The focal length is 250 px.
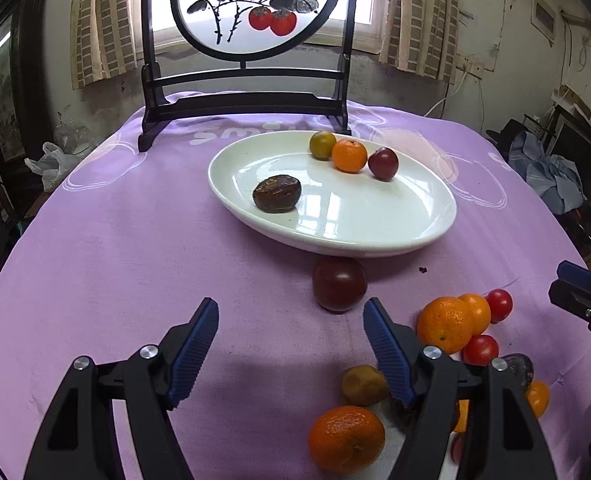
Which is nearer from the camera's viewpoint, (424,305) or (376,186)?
(424,305)

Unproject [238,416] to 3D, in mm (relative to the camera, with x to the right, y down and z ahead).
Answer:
(-34, 109, 124)

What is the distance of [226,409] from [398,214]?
24.2 cm

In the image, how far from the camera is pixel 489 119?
0.916 m

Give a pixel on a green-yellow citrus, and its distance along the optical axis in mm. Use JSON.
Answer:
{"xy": [322, 145], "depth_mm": 305}

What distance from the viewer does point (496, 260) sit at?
0.740ft

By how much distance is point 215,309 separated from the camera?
11.2 cm

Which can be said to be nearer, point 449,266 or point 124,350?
point 124,350

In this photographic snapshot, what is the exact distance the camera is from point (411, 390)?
2.41 inches

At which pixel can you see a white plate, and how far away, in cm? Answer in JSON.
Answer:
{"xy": [416, 231], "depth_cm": 23.4}

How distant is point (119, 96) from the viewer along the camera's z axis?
80.1cm

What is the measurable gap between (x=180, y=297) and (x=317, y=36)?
102.8 centimetres

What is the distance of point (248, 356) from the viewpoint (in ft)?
0.502

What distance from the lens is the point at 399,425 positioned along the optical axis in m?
0.122

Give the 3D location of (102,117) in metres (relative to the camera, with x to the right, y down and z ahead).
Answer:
(-0.924, -0.590, 0.835)

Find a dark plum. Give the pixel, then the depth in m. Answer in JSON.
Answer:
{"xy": [383, 163], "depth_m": 0.283}

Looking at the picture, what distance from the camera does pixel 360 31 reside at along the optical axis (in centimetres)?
73.2

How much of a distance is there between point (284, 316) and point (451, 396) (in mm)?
135

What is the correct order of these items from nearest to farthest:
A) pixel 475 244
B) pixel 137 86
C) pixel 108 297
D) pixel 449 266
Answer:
pixel 108 297 → pixel 449 266 → pixel 475 244 → pixel 137 86

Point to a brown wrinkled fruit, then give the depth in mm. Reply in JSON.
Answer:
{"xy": [277, 192], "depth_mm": 210}

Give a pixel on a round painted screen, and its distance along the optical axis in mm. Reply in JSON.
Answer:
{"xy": [249, 52], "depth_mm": 314}

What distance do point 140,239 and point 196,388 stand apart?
5.93 inches
